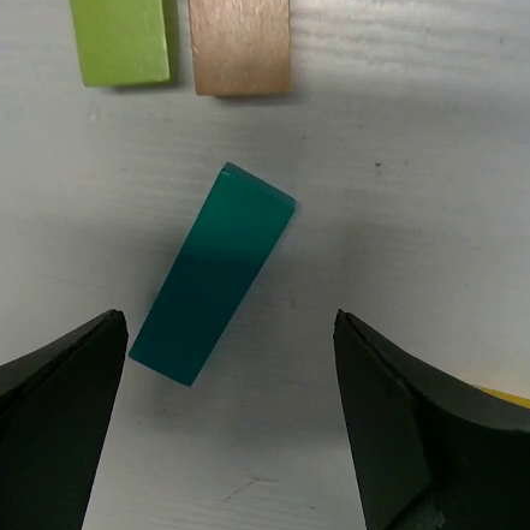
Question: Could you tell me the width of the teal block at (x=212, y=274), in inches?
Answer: Close to 1.0 in.

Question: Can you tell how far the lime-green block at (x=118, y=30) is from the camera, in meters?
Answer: Somewhere near 0.119 m.

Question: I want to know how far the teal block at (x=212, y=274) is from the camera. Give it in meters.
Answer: That's 0.152 m.

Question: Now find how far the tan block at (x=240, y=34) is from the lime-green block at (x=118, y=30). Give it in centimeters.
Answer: Estimated: 3.3 cm.

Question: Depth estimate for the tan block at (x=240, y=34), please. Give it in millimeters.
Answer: The tan block at (x=240, y=34) sits about 110 mm away.

